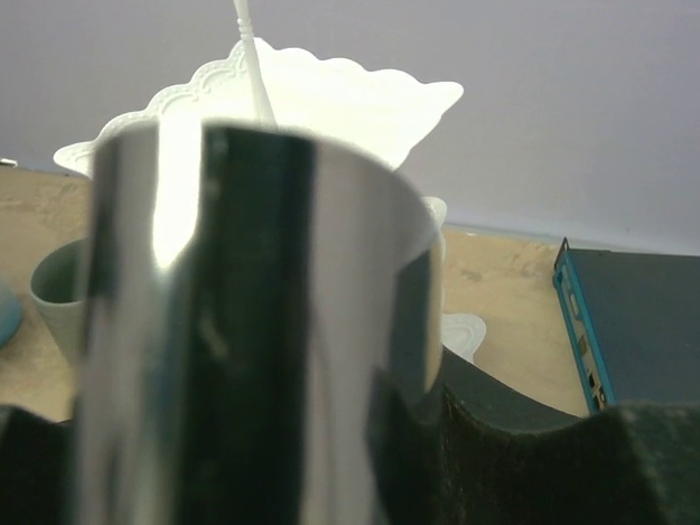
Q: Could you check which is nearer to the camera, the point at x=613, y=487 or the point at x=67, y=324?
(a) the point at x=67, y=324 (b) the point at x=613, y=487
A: b
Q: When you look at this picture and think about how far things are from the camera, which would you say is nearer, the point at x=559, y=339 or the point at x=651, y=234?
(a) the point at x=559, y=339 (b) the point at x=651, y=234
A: a
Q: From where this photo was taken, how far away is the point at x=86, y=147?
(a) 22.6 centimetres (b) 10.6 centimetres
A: a
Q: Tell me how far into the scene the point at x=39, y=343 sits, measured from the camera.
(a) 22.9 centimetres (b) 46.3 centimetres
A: b
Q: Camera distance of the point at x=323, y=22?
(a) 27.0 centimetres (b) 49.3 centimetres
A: b
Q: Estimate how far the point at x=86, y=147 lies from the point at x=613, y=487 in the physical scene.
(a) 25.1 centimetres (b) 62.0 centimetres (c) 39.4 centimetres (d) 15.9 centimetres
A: a
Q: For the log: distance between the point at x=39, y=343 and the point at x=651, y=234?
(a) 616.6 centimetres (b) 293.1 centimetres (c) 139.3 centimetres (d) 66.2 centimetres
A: d
